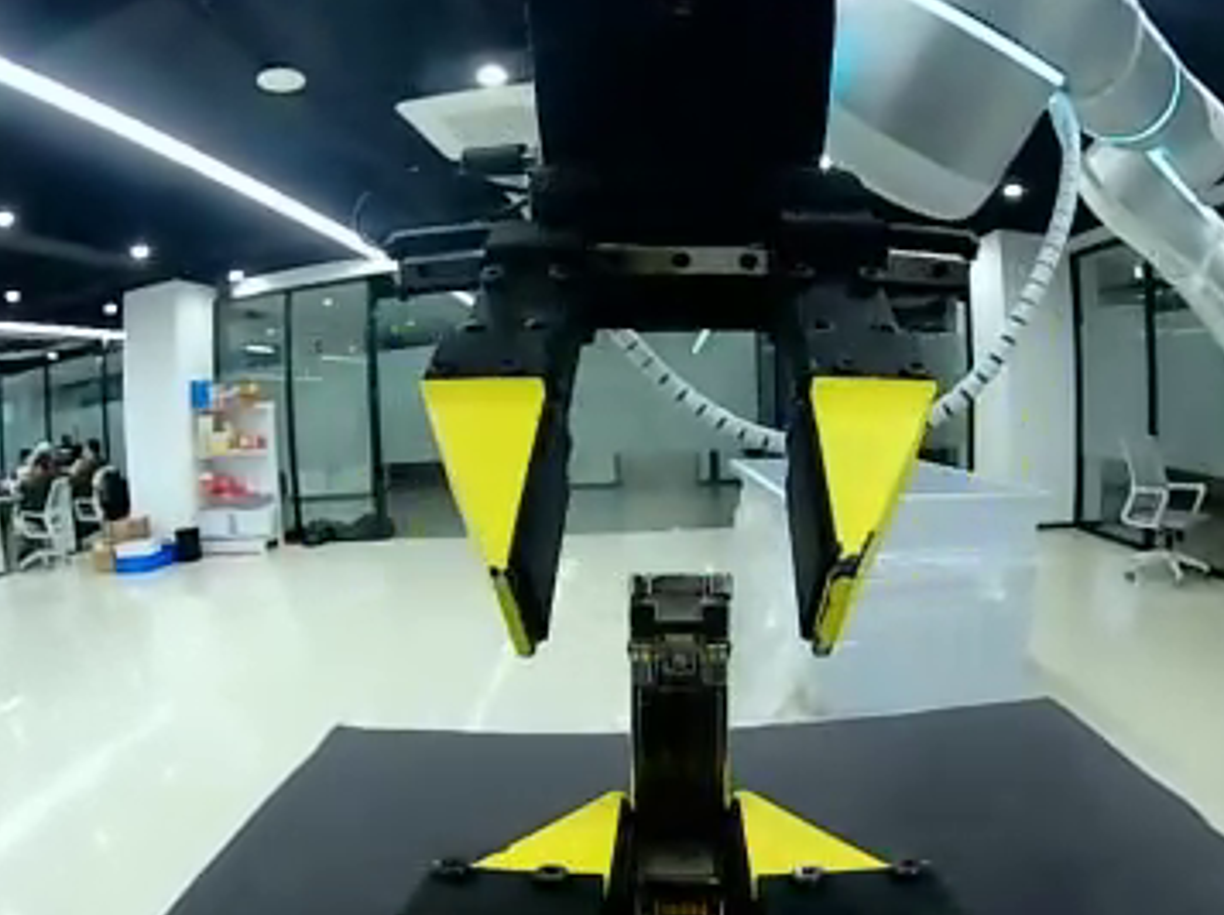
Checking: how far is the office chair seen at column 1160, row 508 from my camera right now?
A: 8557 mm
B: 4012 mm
B
